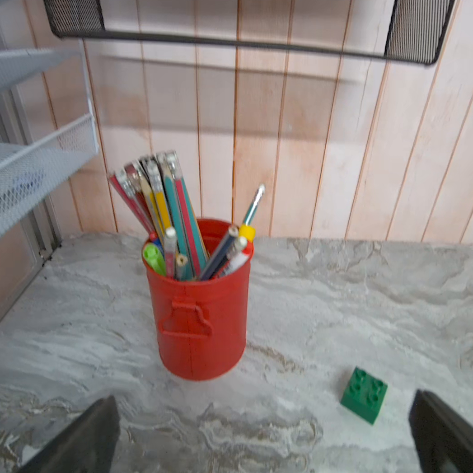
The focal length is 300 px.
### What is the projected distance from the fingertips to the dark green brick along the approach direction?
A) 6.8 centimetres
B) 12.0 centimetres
B

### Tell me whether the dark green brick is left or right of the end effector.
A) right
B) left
A

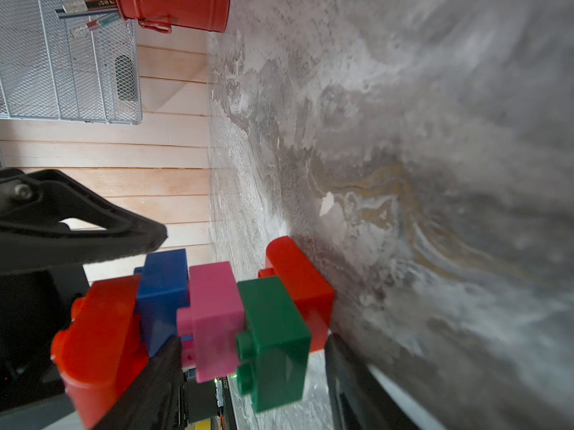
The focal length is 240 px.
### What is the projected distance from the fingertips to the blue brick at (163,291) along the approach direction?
0.7 centimetres.

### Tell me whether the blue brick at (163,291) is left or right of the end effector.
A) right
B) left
B

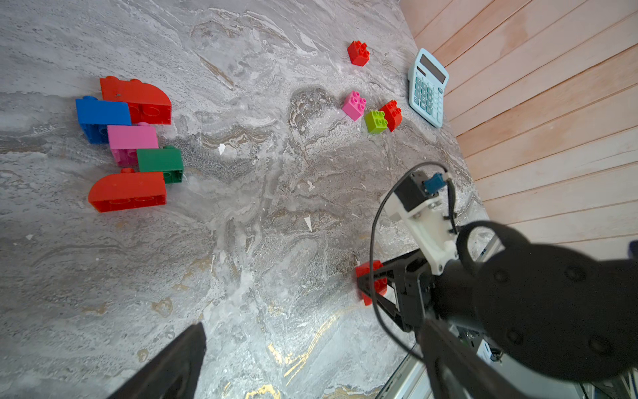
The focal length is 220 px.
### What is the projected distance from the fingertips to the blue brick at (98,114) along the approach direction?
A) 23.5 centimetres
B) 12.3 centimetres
B

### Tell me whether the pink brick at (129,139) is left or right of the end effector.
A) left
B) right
A

